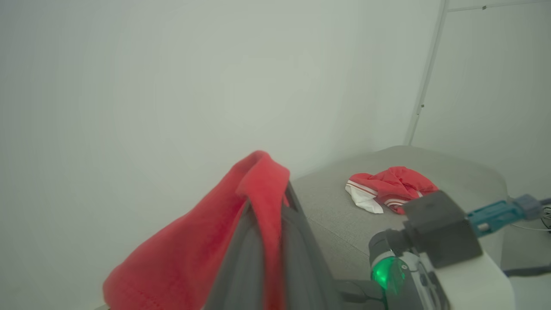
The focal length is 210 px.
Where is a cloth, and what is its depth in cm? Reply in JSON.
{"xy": [398, 184], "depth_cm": 51.2}
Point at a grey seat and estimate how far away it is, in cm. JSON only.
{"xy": [345, 225], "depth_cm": 50.3}
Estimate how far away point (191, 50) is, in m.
0.502
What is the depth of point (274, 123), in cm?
76.4
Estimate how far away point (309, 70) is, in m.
0.779
